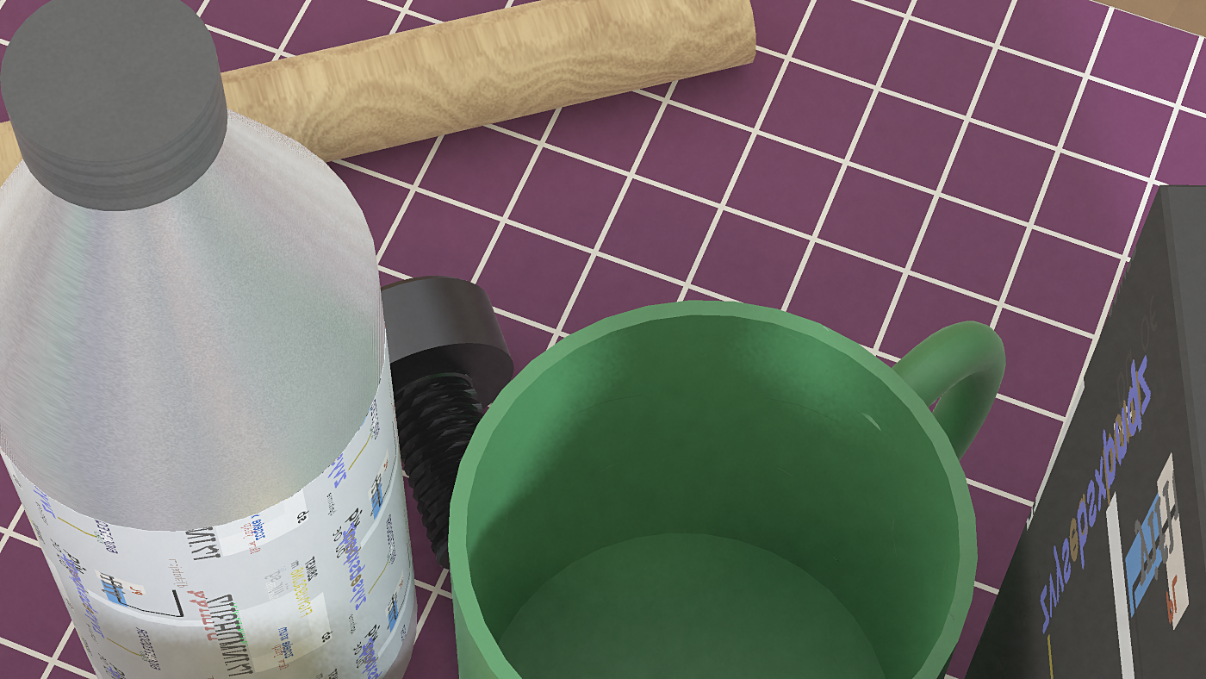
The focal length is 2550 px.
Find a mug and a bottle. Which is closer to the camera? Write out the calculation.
Mug: pixel (721, 502), depth ≈ 52.1 cm
Bottle: pixel (194, 365), depth ≈ 38.1 cm
Depths: 38.1 < 52.1
Answer: bottle
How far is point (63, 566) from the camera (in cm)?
44.3
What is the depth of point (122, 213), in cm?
36.3
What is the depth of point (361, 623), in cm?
47.6
